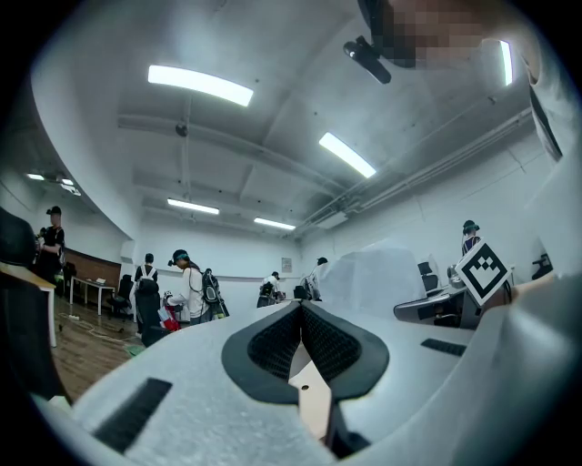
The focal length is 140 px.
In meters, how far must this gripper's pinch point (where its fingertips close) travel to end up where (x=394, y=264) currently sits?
0.221

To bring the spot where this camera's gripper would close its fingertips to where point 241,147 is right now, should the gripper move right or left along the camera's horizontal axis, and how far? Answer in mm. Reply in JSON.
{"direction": "left", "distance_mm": 1029}

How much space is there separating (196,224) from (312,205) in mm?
3658

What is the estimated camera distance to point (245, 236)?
4.530 m

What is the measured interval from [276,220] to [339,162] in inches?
94.09

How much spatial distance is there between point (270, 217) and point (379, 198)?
9.696ft

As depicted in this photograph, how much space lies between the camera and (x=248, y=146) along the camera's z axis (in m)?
2.219

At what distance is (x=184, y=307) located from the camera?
2880 millimetres

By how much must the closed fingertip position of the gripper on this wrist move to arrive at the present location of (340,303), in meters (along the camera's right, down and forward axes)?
(0.086, 0.097, 0.161)

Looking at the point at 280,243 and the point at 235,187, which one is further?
the point at 280,243

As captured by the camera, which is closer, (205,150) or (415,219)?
(205,150)

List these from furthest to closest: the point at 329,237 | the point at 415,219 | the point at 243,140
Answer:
the point at 329,237 → the point at 415,219 → the point at 243,140

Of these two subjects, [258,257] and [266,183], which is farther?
[258,257]

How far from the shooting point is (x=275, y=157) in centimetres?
249.4

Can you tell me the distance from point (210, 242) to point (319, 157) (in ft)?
12.617

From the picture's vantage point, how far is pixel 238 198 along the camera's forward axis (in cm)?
347.3

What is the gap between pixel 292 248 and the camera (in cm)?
539.8

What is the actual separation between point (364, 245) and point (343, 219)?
35.71 inches

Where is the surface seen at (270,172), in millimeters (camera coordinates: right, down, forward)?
(-587, -1364, 2887)

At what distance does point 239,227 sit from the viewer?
168.27 inches

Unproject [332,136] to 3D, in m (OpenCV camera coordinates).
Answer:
(0.449, -1.228, 1.511)

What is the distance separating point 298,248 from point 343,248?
2097 millimetres

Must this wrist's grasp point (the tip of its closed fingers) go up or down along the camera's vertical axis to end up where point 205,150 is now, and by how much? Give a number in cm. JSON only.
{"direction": "up", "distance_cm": 166.2}

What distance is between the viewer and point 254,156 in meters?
2.306

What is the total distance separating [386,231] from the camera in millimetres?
2988

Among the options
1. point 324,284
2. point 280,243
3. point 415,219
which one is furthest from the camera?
point 280,243

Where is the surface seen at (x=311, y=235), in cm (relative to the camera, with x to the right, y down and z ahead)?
(55.5, 6.3, 521.9)
